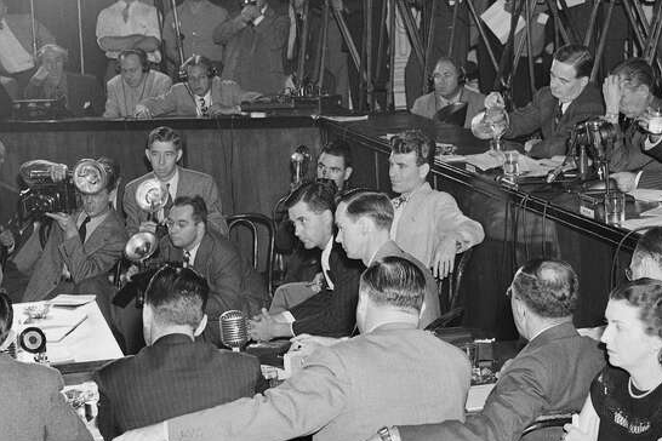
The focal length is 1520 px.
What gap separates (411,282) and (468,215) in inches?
121

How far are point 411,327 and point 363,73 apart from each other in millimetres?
6311

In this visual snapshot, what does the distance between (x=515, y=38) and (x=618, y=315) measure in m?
6.34

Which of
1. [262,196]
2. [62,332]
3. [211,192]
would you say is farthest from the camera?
[262,196]

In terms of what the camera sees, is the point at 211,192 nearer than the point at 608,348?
No

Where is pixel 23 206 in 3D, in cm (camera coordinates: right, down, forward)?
(-164, -7, 806)

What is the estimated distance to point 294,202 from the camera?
19.3 feet

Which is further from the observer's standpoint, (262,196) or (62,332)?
(262,196)

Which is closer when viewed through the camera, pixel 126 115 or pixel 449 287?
pixel 449 287

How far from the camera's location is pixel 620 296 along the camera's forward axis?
3.49m

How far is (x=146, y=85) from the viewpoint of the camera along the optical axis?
10284 mm

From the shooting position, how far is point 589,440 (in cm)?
357

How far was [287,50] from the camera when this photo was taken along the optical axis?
10980 mm

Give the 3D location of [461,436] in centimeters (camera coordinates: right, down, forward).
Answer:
(30, 50, 347)

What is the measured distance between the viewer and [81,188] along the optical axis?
22.2 feet

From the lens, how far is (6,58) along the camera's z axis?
11575mm

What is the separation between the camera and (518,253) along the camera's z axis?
6182mm

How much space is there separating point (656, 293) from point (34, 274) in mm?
3938

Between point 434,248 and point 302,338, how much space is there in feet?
4.71

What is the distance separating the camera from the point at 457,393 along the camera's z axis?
363cm

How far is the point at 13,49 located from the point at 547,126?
5.42m

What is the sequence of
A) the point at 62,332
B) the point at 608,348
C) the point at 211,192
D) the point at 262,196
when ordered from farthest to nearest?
the point at 262,196
the point at 211,192
the point at 62,332
the point at 608,348

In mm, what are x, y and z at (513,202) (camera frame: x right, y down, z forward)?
(736, -70, 6138)
